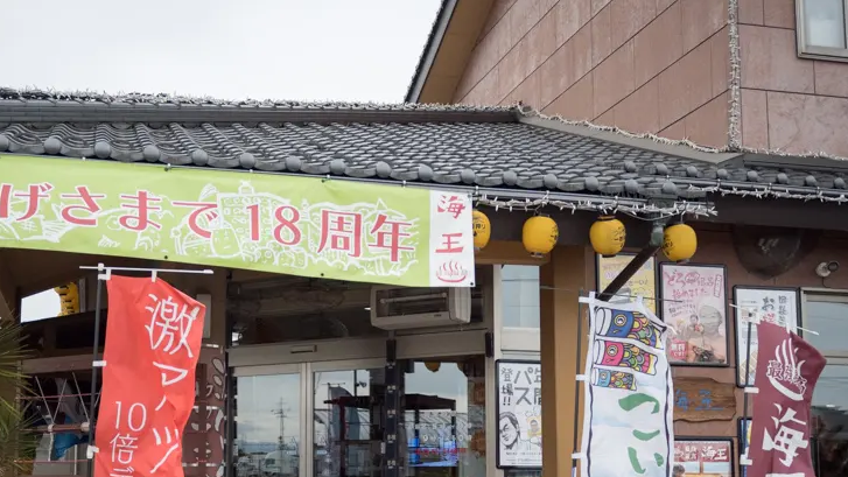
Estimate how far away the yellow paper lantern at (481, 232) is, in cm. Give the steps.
Edges: (477, 209), (481, 250)
Physical size ≈ 30.6 cm
Size in the image = √((481 - 477)² + (250 - 209)²) = 41 px
Focal length ≈ 1020 px
Distance = focal length × physical size / size in the image = 1020 × 30.6 / 41 = 761.3 cm
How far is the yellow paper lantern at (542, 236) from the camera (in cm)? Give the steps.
Edges: (540, 214), (540, 257)
Physical size ≈ 32.4 cm
Size in the image = 257 - 214 = 43 px
Distance = focal length × physical size / size in the image = 1020 × 32.4 / 43 = 768.6 cm
